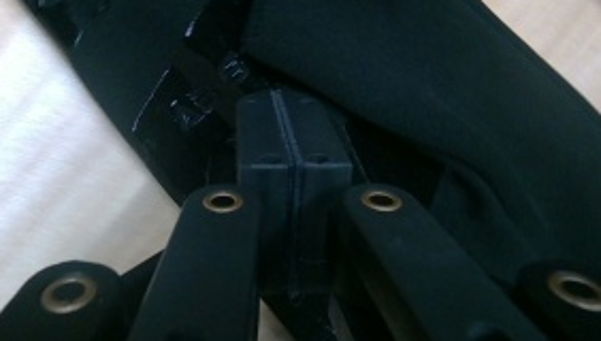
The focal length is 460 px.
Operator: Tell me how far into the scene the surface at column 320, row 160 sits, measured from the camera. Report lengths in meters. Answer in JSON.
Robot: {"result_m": 0.086}
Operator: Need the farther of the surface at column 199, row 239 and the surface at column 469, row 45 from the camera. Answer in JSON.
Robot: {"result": "surface at column 469, row 45"}
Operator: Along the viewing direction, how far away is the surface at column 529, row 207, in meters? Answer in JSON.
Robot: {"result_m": 0.107}
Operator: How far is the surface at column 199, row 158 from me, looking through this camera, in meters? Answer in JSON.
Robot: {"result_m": 0.097}
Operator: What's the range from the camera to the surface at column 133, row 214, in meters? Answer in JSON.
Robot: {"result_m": 0.103}
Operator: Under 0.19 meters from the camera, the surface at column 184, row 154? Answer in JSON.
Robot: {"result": true}
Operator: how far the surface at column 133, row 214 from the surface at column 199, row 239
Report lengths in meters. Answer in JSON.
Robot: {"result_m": 0.045}
